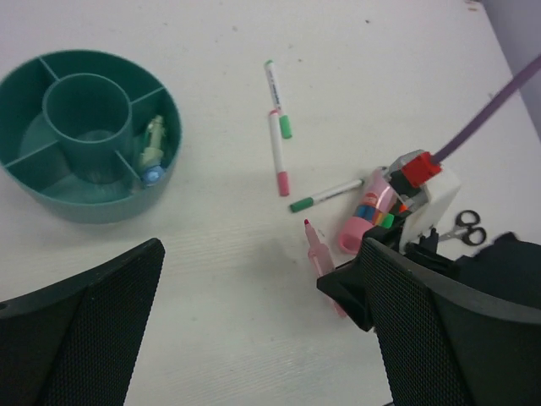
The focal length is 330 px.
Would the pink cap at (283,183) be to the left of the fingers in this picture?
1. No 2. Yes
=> 1
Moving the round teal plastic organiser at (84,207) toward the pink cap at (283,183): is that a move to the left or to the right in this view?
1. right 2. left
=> 1
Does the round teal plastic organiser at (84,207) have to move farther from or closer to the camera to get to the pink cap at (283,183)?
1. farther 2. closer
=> 1
